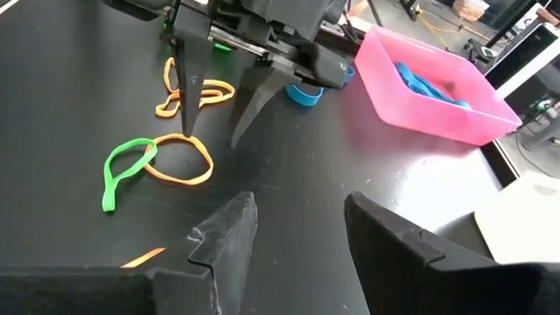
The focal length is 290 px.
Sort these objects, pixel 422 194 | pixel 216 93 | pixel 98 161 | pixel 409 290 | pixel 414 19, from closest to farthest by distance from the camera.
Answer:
pixel 409 290 < pixel 98 161 < pixel 216 93 < pixel 422 194 < pixel 414 19

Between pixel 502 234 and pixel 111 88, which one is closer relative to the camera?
pixel 111 88

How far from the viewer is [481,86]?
55.2 centimetres

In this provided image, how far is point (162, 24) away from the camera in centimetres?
39.4

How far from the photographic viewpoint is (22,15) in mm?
309

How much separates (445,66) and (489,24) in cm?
504.3

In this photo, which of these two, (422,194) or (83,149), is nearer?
(83,149)

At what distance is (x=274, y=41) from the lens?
227mm

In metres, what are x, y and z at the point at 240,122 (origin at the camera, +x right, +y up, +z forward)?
(-0.032, 0.029, 0.240)

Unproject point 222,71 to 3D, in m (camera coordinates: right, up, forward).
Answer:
(-0.075, 0.111, 0.379)

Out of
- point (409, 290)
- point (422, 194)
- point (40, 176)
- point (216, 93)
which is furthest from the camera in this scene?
point (422, 194)

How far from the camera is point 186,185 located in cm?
26.0

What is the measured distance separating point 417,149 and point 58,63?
18.12 inches

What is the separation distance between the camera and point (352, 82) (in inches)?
19.39

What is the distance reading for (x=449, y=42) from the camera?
371.9 cm

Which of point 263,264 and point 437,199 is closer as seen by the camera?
point 263,264

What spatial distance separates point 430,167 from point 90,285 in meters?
0.456

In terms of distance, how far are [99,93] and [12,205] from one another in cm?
12.9

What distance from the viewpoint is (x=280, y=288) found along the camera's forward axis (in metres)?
0.235

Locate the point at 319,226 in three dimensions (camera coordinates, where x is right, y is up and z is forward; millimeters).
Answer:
(39, -68, 287)

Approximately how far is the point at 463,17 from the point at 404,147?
524.5 cm

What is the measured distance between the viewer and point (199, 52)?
19.9cm

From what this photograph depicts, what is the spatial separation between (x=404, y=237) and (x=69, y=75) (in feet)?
1.097
